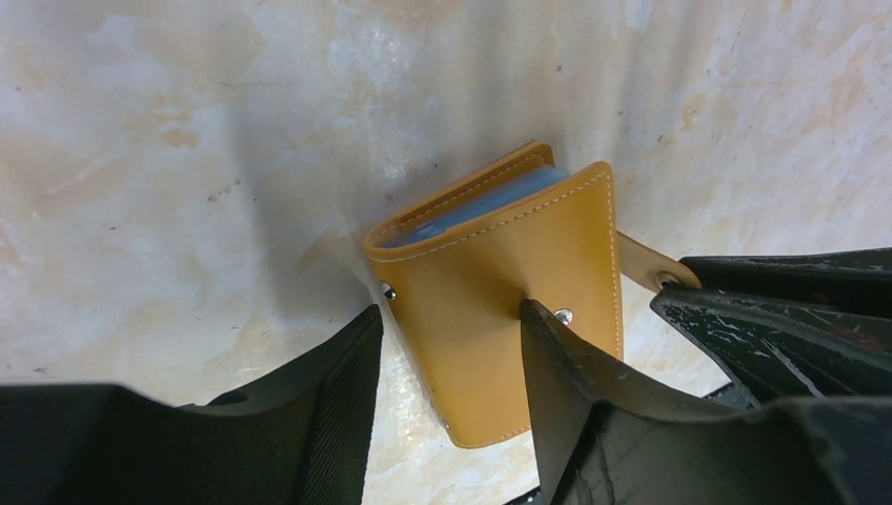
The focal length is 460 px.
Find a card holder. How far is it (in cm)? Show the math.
Position in the image: (533, 249)
Opposite edges: (408, 346), (617, 244)
Size in pixels = sqrt((617 - 408)^2 + (346 - 244)^2) = 233 px
True size ≈ 7.7 cm
Distance = focal length * true size / size in pixels = 460 * 7.7 / 233 = 15.2 cm
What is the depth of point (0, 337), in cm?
10.3
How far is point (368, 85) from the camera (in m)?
0.119
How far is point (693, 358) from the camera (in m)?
0.291
